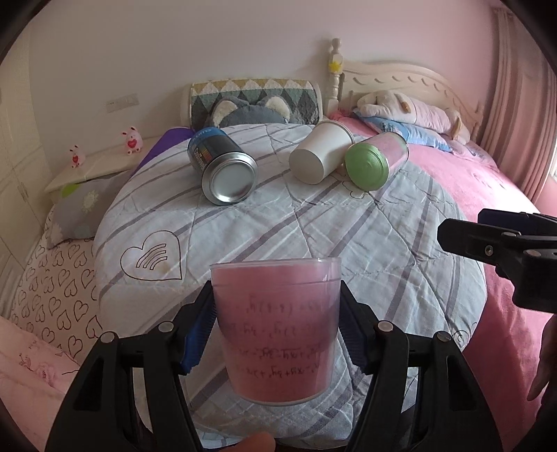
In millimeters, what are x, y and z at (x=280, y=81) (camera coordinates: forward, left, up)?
(975, -38, 808)

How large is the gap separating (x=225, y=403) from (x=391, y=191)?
313 mm

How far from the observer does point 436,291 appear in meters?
0.152

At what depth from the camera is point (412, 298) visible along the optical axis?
14.9cm

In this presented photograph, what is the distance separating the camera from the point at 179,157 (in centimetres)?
33.4

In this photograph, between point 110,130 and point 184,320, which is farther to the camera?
point 110,130

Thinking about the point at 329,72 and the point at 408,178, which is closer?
the point at 408,178

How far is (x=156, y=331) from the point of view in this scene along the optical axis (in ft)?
0.227

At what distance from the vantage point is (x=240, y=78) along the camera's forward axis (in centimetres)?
97.2

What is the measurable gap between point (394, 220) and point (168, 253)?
0.247 metres

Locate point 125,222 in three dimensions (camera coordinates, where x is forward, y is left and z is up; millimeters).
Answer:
(208, 173, 7)

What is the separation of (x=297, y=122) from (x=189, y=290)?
1.062m

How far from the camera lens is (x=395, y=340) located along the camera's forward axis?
6.3cm

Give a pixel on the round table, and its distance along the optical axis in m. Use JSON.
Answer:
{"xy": [348, 243], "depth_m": 0.199}

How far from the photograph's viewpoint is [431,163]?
0.777 metres

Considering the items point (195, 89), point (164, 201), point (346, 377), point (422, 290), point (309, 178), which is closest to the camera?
point (346, 377)

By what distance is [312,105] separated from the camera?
99.6cm

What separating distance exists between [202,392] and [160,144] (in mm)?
917
